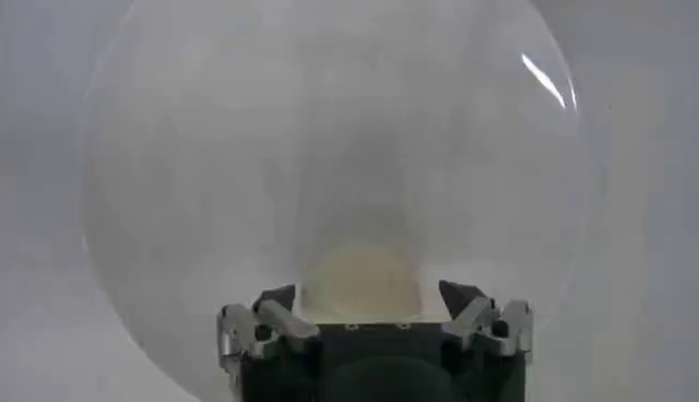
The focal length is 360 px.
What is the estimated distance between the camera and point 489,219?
0.24 meters

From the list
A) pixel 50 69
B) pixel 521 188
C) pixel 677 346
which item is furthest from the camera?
pixel 677 346

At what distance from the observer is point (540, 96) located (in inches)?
9.09

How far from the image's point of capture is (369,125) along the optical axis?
8.90 inches

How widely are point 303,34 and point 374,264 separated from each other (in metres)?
0.15

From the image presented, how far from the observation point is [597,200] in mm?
266

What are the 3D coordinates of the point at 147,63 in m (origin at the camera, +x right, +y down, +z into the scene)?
(-0.109, -0.076, 0.188)

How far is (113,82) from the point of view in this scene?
18.3 cm

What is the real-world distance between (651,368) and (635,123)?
0.20 m

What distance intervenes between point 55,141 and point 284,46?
14.0cm

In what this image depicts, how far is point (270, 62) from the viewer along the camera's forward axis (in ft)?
0.69

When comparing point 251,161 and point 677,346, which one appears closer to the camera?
point 251,161

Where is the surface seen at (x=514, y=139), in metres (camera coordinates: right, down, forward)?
(0.110, -0.045, 0.239)

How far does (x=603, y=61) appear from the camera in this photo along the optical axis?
0.845ft

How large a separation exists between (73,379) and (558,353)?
331 mm

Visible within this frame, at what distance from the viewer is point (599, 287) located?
27.3 cm

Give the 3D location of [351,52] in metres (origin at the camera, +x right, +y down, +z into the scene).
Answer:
(-0.001, -0.094, 0.218)

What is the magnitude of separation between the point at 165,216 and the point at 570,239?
0.27 metres

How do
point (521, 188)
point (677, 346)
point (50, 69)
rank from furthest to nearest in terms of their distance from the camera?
point (677, 346)
point (521, 188)
point (50, 69)

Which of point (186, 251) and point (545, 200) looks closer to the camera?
point (186, 251)

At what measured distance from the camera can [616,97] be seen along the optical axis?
10.32 inches

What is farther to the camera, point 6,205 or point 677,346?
point 677,346

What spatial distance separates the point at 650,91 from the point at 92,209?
1.264 feet
